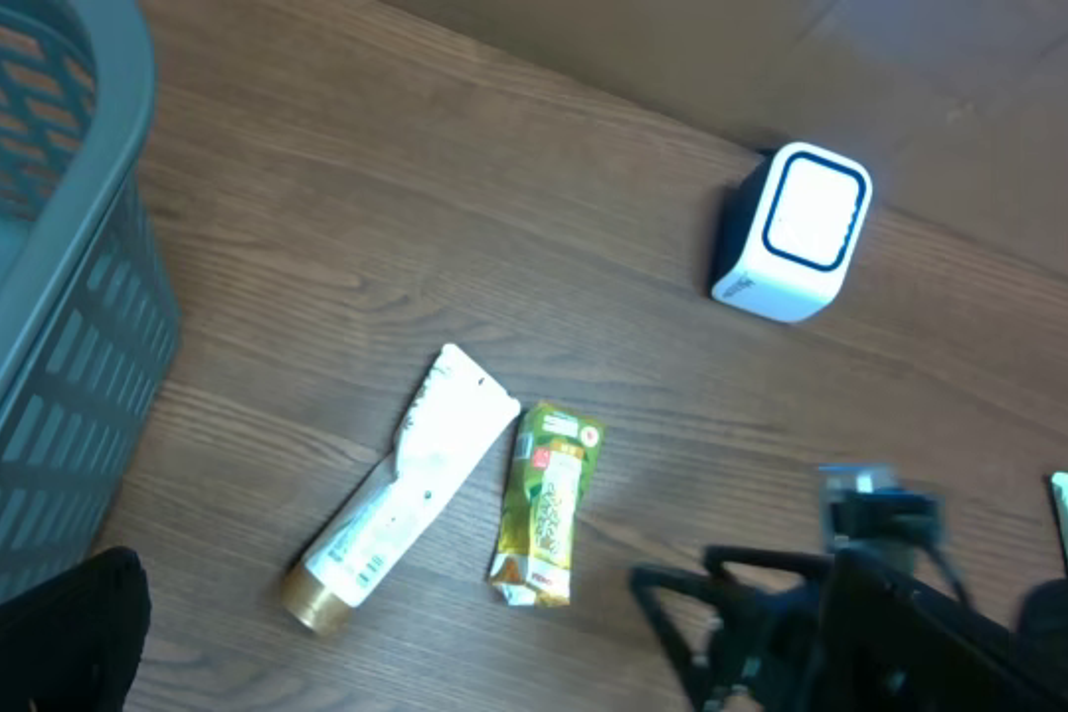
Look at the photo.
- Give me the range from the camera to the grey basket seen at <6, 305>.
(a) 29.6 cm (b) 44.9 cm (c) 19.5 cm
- c
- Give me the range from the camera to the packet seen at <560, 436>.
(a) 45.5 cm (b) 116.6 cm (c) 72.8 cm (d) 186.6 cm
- a
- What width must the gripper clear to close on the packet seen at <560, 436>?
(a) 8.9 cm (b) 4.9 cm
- b
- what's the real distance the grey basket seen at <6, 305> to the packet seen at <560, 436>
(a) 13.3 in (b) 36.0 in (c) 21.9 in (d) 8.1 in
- a
